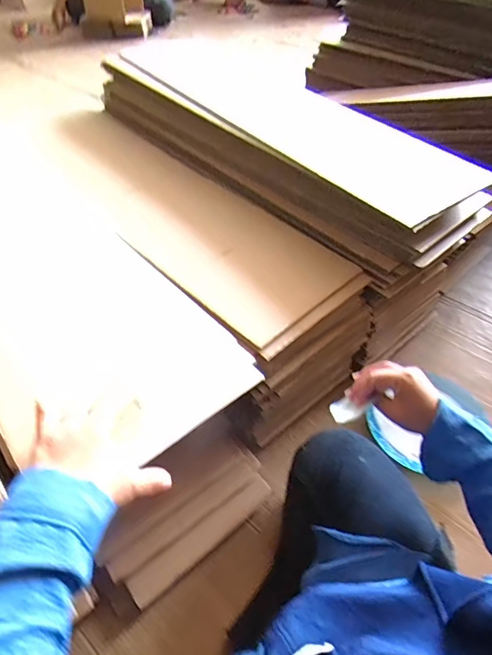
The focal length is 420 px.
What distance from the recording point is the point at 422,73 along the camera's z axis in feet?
5.914

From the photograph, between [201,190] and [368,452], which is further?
[201,190]

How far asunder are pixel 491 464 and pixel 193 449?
44.4 centimetres

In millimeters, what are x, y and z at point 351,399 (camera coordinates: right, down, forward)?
(138, 94, 552)

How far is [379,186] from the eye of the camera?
112.4cm

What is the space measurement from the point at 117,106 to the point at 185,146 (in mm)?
338

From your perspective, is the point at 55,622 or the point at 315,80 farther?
the point at 315,80

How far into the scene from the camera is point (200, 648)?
0.639 meters

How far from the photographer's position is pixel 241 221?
845 millimetres

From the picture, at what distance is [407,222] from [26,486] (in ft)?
3.772

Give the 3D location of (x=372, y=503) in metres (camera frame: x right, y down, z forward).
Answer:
(0.171, 0.238, 0.570)

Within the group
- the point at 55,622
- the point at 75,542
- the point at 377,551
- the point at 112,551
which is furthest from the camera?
the point at 112,551

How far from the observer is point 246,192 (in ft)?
3.038

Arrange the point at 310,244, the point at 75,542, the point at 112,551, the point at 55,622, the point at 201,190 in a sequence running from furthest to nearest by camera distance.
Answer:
1. the point at 201,190
2. the point at 310,244
3. the point at 112,551
4. the point at 75,542
5. the point at 55,622

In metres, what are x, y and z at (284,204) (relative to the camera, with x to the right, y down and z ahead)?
(0.079, -0.251, 0.865)

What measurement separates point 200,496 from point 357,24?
82.01 inches

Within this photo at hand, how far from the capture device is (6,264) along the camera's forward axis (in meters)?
0.664

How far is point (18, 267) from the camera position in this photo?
0.669 m

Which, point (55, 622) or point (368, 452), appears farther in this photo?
point (368, 452)

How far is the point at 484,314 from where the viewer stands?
1102 millimetres

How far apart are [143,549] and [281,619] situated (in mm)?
394

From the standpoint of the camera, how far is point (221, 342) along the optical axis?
575 millimetres

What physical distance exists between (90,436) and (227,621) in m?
0.482
